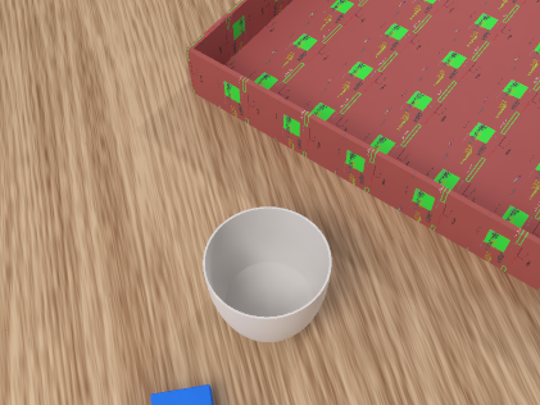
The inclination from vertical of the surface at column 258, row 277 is 90 degrees.
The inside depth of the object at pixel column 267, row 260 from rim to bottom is 6.5 centimeters.
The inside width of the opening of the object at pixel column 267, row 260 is 8.9 centimeters.
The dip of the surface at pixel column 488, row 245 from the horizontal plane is 90 degrees.
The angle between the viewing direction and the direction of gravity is 34 degrees.
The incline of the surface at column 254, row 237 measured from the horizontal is 82 degrees.
